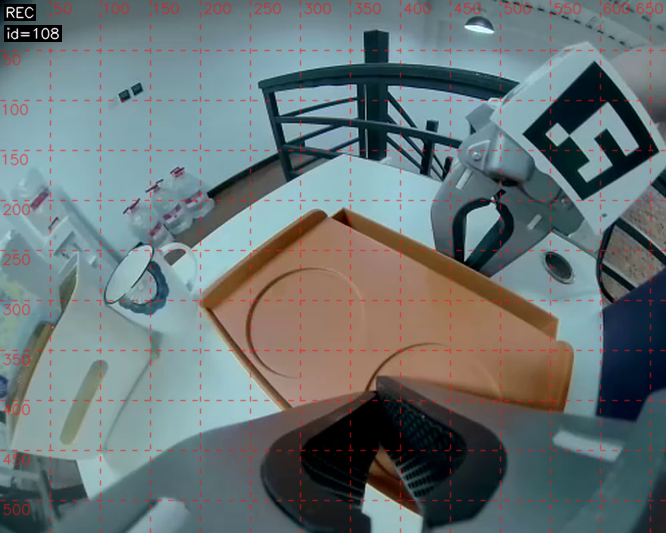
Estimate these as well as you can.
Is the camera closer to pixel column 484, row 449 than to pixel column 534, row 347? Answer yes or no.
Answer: yes
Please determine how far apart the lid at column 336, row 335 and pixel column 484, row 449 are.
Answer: 3.9 inches
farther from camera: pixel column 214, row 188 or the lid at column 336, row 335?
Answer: pixel column 214, row 188
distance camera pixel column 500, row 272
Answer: 8.4 inches
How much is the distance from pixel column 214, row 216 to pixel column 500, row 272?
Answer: 95.2 inches
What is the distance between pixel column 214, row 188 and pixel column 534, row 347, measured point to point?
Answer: 111.2 inches
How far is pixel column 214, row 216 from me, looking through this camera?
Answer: 80.5 inches
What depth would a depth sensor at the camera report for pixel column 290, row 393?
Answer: 4.1 inches
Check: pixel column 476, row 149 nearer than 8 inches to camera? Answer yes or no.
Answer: yes
